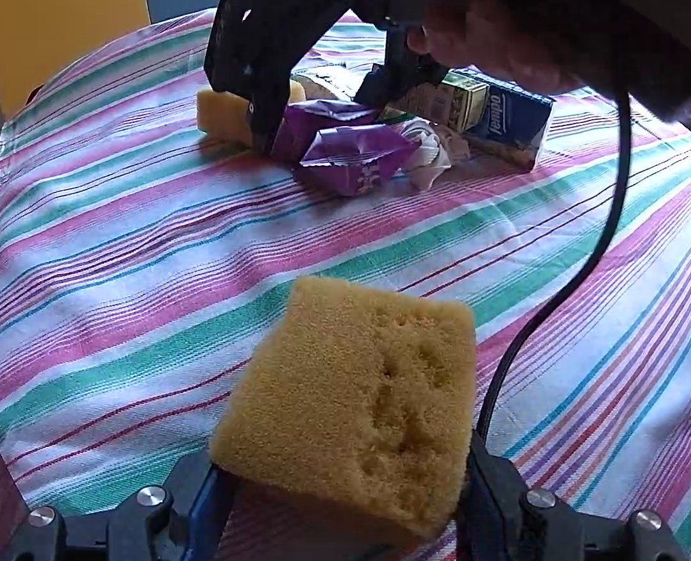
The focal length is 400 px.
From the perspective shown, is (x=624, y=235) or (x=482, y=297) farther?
(x=624, y=235)

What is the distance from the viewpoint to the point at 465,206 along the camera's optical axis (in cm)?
20.6

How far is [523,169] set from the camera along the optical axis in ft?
0.808

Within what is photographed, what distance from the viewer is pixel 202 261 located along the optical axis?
171 millimetres

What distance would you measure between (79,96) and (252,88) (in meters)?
0.287

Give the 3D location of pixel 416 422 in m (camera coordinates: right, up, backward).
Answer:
(0.017, -0.033, -0.086)

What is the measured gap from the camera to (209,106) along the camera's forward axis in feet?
0.778

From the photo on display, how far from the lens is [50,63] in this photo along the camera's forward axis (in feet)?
1.868

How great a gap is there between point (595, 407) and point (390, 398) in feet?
0.306

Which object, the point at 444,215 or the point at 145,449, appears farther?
the point at 444,215

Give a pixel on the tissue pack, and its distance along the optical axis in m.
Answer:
[514,116], 0.225 m

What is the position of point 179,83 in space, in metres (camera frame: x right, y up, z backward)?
(-0.158, 0.194, -0.324)

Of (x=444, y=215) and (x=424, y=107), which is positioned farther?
(x=424, y=107)

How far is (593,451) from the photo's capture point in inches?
4.36

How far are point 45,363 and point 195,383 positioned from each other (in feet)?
0.236

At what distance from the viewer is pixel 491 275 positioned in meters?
0.172

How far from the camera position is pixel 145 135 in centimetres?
26.4

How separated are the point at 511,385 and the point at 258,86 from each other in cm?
16.8
